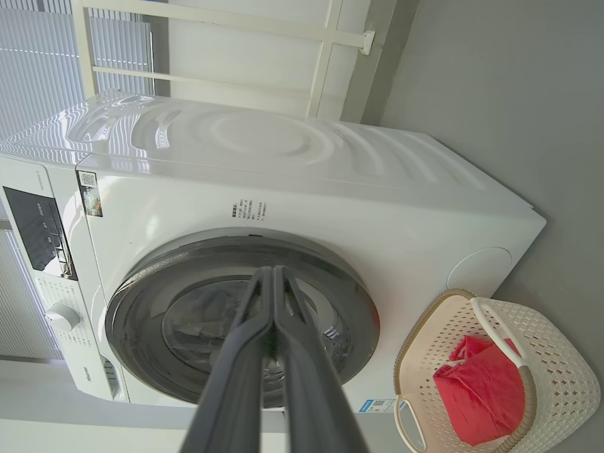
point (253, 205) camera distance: 0.434 m
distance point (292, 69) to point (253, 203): 0.989 m
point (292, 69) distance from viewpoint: 1.240 m
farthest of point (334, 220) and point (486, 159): point (486, 159)
